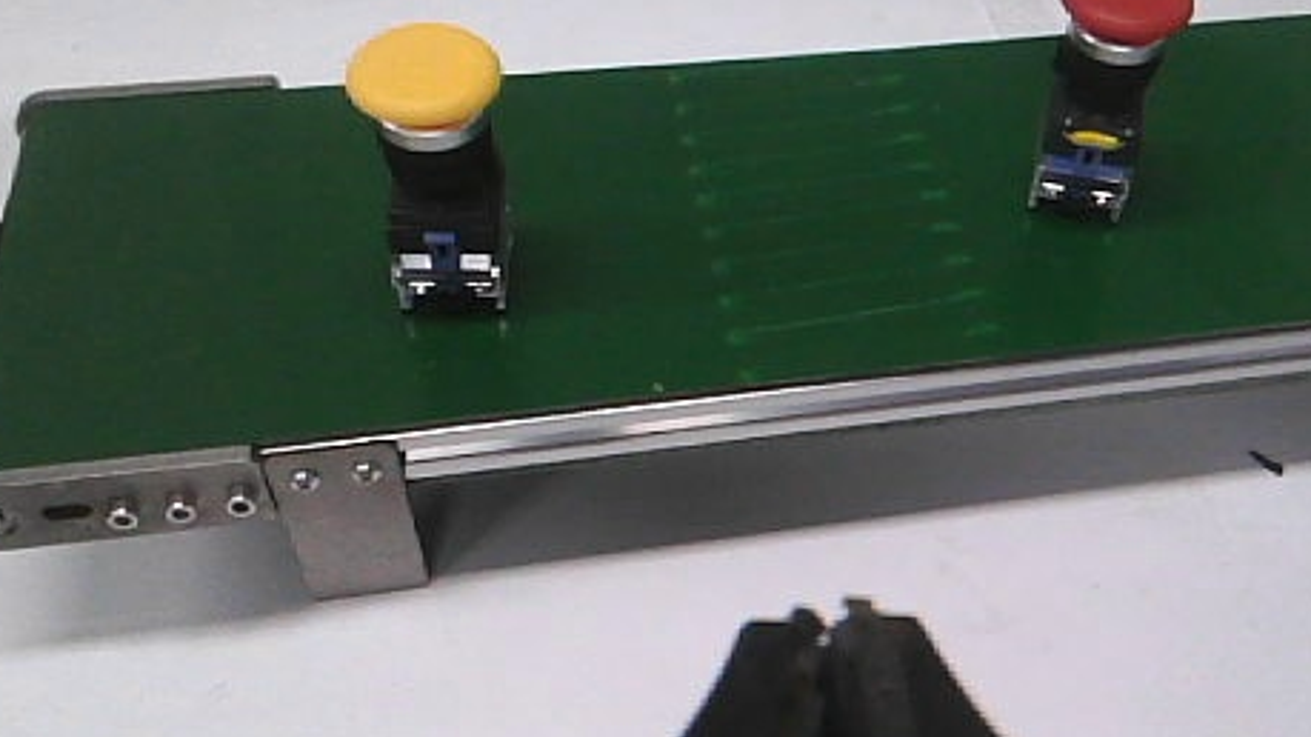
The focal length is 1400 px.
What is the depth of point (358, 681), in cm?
40.0
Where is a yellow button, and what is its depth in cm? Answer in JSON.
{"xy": [421, 78], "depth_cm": 34.5}
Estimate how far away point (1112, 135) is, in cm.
41.1
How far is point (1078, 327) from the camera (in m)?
0.411
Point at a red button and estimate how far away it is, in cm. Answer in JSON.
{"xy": [1132, 1], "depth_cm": 38.3}
